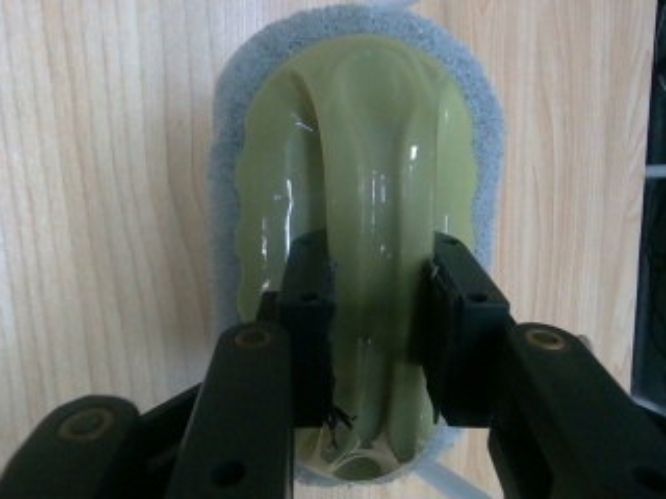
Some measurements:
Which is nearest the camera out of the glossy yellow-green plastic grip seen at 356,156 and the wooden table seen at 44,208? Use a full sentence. Of the two, the glossy yellow-green plastic grip seen at 356,156 and the wooden table seen at 44,208, the one nearest the camera is the glossy yellow-green plastic grip.
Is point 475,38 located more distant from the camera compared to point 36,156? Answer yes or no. Yes
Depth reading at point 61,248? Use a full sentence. The distance from the camera to point 61,248 is 154 mm.
